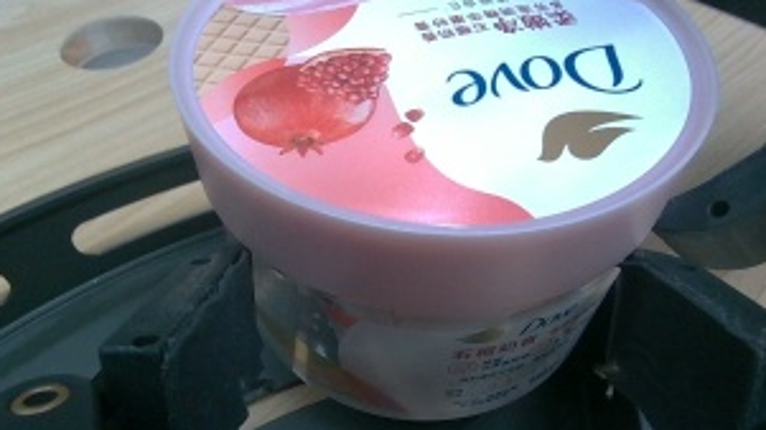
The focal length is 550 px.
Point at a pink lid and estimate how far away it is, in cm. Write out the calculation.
Position in the image: (446, 110)
Edge pixels: (192, 139), (703, 139)
Apparent size = 703 − 192 = 511 px
Physical size ≈ 7.3 cm
Depth = focal length × physical size ÷ apparent size = 550 × 7.3 ÷ 511 = 7.9 cm
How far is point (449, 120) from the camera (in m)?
0.080
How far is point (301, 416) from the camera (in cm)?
15.3
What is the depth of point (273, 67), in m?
0.088
